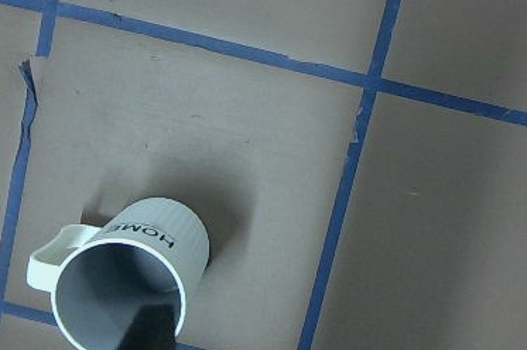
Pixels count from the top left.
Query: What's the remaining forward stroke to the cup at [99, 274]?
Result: 296 mm
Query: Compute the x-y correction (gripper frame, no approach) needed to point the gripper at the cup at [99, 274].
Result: left 171 mm, then down 111 mm
